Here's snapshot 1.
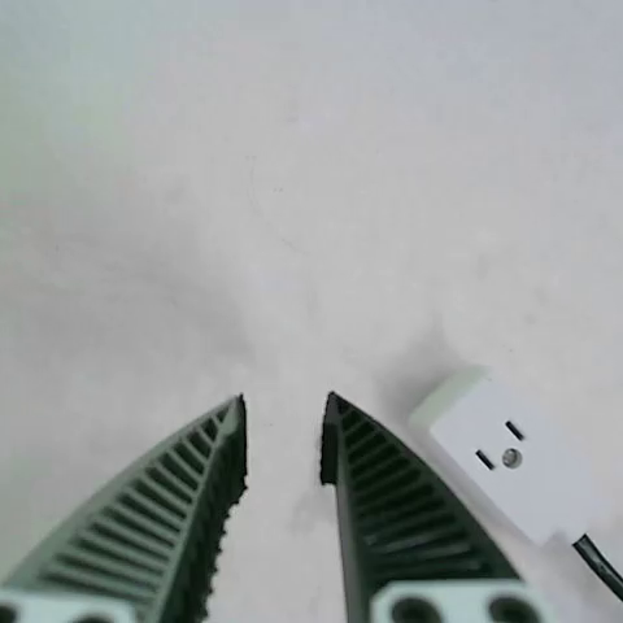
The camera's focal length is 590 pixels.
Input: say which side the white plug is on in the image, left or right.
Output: right
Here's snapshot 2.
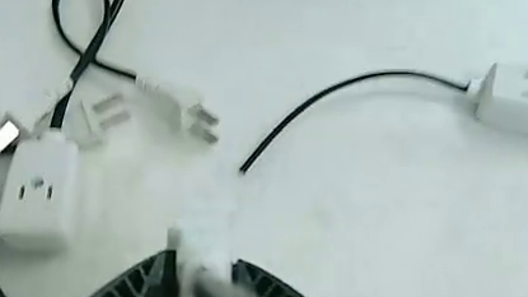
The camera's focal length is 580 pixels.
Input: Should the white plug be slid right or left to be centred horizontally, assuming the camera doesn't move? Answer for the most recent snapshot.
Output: right
